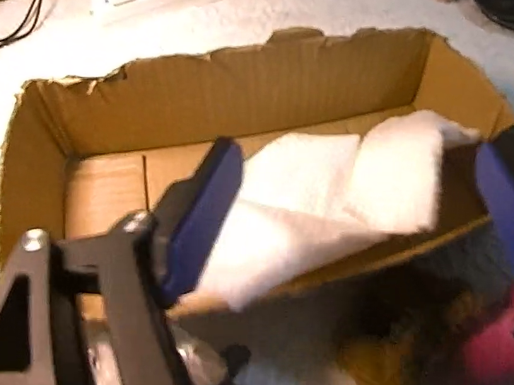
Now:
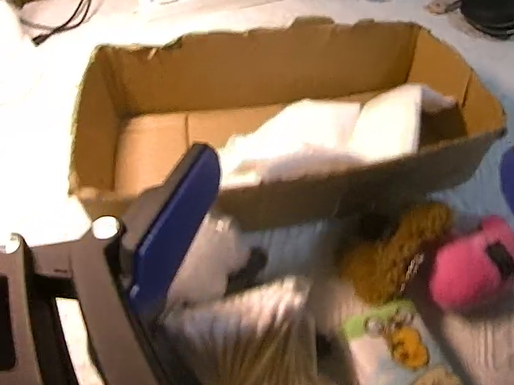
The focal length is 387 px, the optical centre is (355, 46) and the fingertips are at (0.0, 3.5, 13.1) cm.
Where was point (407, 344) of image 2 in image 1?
out of view
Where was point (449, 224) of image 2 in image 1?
[474, 312]
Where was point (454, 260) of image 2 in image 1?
[478, 352]
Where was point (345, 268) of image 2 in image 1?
[346, 364]
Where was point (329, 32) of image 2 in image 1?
[318, 47]
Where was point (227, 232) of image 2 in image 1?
[193, 358]
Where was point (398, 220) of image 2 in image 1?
[411, 315]
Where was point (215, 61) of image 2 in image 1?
[172, 90]
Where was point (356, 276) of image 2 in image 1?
[360, 377]
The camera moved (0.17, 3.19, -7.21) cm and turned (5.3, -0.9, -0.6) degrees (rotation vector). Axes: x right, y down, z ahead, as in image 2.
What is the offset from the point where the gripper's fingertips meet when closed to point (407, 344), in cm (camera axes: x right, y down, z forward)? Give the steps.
Same point in image 1: out of view, so can't triangulate
Estimated depth: about 14.6 cm
Right of the camera: about 2.5 cm
Down from the camera: about 14.6 cm
Offset = (right, down, depth) - fingertips = (2.5, 14.6, 14.6) - (0.0, 3.5, 13.1) = (2.5, 11.1, 1.5) cm
Is that point where the fingertips would close? no
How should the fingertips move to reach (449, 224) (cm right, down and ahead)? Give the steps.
Same point in image 1: (474, 312)
Lens distortion: too large to triangulate
Estimated depth: about 20.2 cm
Right of the camera: about 5.4 cm
Down from the camera: about 10.3 cm
Offset = (right, down, depth) - fingertips = (5.4, 10.3, 20.2) - (0.0, 3.5, 13.1) = (5.4, 6.8, 7.1) cm
Is that point where the fingertips would close? no
